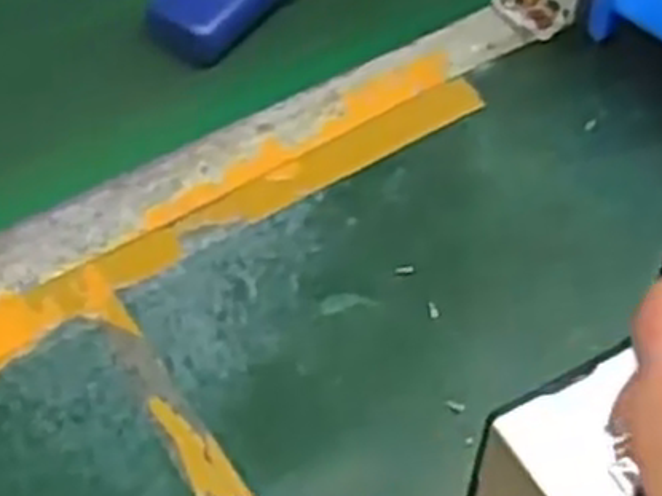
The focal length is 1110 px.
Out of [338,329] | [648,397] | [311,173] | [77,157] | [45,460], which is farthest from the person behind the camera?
[77,157]

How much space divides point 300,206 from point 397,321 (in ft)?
0.24

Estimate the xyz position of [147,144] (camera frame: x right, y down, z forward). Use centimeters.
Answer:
(-9.5, -5.4, 57.1)

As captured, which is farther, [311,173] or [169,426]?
[311,173]

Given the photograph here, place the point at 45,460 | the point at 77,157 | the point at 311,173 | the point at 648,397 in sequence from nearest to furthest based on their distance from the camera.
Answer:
the point at 648,397, the point at 45,460, the point at 311,173, the point at 77,157

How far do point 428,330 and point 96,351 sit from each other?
0.441 feet

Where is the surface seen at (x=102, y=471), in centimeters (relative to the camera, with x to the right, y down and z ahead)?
(-8.6, 8.4, 41.5)

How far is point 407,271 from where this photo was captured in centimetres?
47.0

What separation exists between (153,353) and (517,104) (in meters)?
0.21

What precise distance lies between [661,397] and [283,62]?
0.41 meters

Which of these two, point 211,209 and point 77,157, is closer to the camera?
point 211,209

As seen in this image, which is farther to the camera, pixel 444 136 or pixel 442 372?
pixel 444 136

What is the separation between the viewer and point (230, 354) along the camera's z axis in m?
0.45

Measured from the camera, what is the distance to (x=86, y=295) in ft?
1.50

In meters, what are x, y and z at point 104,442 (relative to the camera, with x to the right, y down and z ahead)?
(-0.086, 0.074, 0.422)

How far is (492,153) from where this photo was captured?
1.677ft

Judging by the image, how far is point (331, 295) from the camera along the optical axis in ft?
1.53

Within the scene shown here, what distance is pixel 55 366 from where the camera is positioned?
439mm

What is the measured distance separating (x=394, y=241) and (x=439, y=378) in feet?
0.23

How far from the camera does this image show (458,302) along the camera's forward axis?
464 millimetres

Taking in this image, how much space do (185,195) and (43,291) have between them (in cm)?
7.8

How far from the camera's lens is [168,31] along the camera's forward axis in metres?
0.55

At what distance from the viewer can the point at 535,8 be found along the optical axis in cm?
57.0
